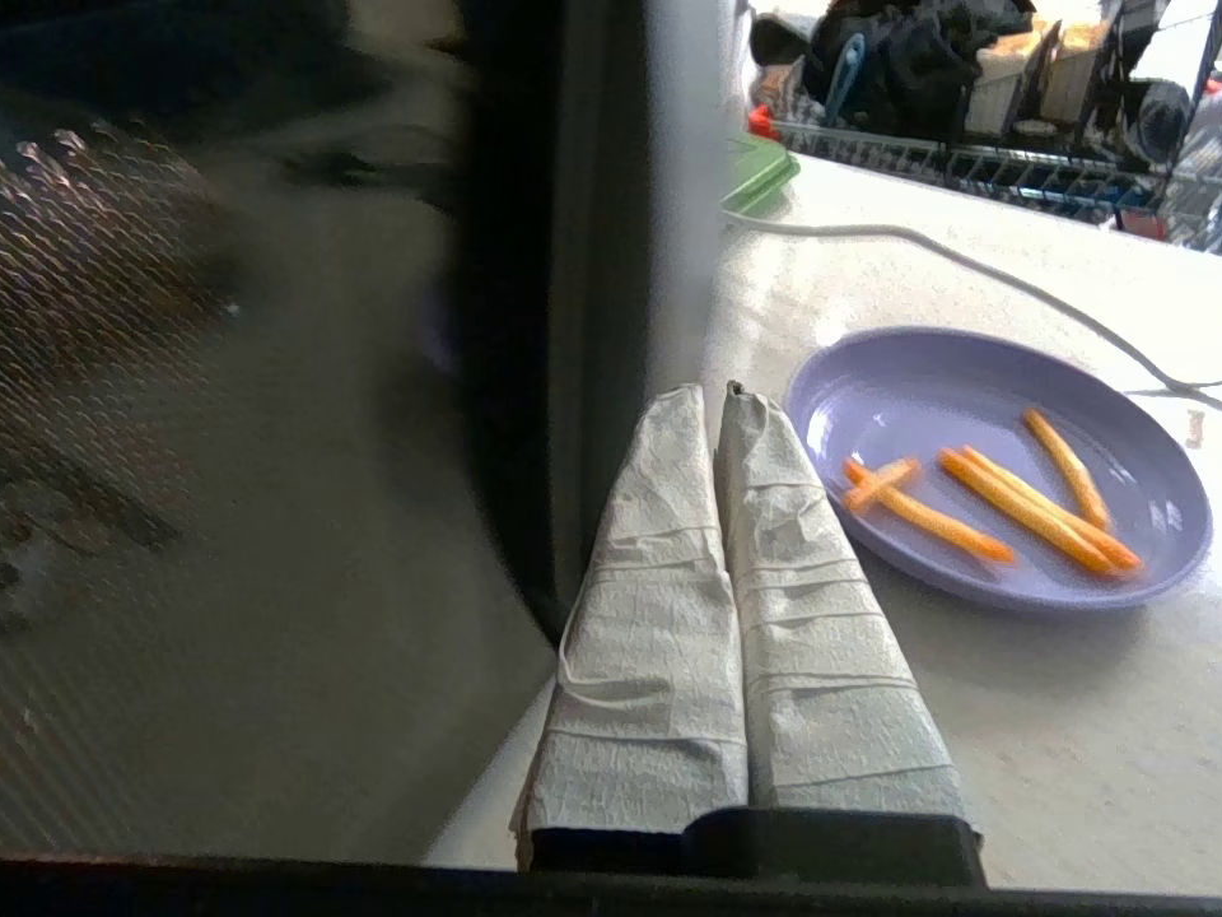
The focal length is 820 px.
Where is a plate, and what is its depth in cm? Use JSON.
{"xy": [912, 390], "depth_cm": 43.1}
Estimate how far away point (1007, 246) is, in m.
0.578
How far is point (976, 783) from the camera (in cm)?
27.3
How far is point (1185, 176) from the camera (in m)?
0.870
